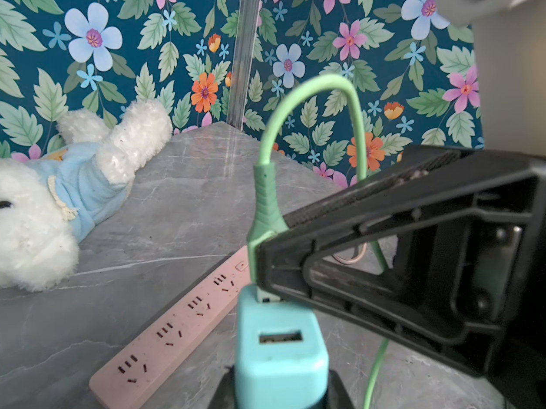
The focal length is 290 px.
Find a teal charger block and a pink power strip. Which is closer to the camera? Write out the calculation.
Teal charger block: pixel (280, 346), depth: about 7.6 cm
Pink power strip: pixel (124, 383), depth: about 25.9 cm
Compare the depths: 7.6 < 25.9
Answer: teal charger block
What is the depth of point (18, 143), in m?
0.431
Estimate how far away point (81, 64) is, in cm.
45.4
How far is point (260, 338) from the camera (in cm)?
8.1
